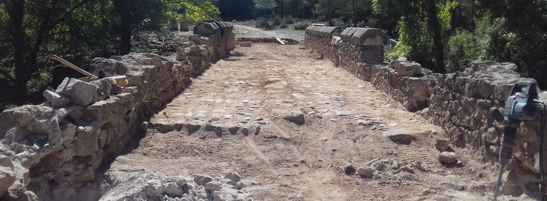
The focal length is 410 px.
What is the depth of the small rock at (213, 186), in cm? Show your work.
Endpoints: (204, 186), (220, 185)
Real size: about 15.0 cm
Size in the image = sqrt((220 - 204)^2 + (186 - 185)^2) = 16 px
Depth = focal length * real size / size in the image = 410 * 15.0 / 16 = 384.4 cm
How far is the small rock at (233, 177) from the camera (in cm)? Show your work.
Endpoints: (225, 174), (240, 180)
Real size: about 16.2 cm
Size in the image = sqrt((240 - 225)^2 + (180 - 174)^2) = 16 px
Depth = focal length * real size / size in the image = 410 * 16.2 / 16 = 415.1 cm
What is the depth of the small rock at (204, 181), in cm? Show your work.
Endpoints: (193, 178), (212, 181)
Real size: about 18.6 cm
Size in the image = sqrt((212 - 193)^2 + (181 - 178)^2) = 19 px
Depth = focal length * real size / size in the image = 410 * 18.6 / 19 = 401.4 cm
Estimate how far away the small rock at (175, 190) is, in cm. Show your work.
Endpoints: (164, 190), (182, 190)
Real size: about 17.0 cm
Size in the image = 182 - 164 = 18 px
Depth = focal length * real size / size in the image = 410 * 17.0 / 18 = 387.2 cm
